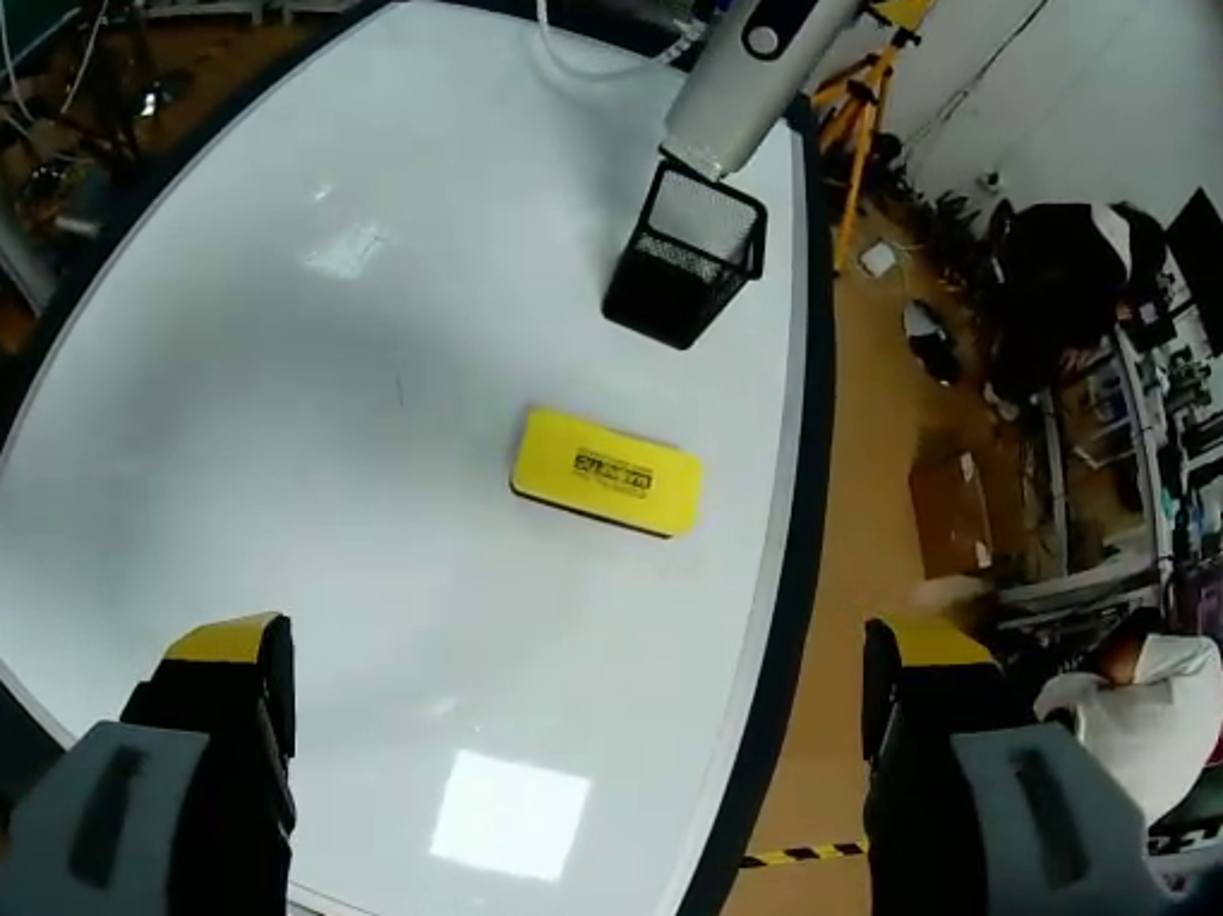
the yellow eraser seen at (591, 468) estimated length:
0.106 m
estimated width of the yellow eraser seen at (591, 468):
0.049 m
the yellow eraser seen at (591, 468) z distance from camera:
0.284 m
